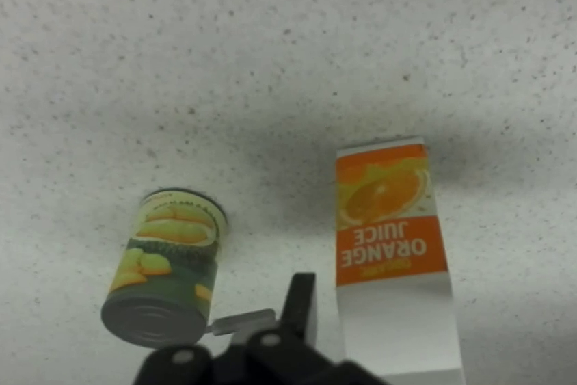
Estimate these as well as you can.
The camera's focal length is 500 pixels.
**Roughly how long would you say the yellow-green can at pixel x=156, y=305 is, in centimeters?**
7.3 centimeters end to end.

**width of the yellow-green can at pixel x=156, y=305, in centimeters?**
About 4.0 centimeters, judging by the image.

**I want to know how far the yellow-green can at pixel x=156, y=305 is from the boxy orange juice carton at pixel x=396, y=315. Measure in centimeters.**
Around 9.9 centimeters.

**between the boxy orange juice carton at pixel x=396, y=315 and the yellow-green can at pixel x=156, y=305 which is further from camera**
The yellow-green can is the farther one.

